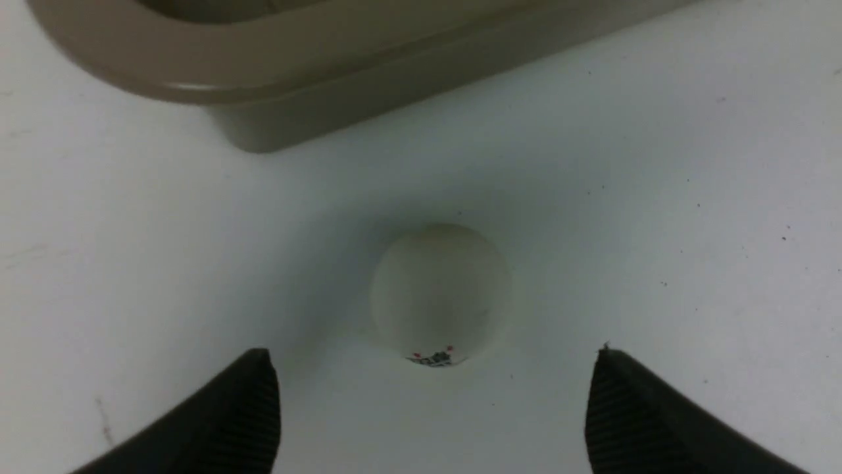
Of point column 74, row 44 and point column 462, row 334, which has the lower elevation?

point column 462, row 334

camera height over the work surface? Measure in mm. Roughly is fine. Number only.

179

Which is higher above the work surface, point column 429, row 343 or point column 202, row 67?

point column 202, row 67

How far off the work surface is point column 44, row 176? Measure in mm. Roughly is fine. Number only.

0

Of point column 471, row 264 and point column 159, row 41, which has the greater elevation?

point column 159, row 41

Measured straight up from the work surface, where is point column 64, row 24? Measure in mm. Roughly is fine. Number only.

89

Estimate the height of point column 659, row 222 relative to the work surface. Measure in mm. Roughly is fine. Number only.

0

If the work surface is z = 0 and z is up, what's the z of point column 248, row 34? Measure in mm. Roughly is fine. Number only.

89

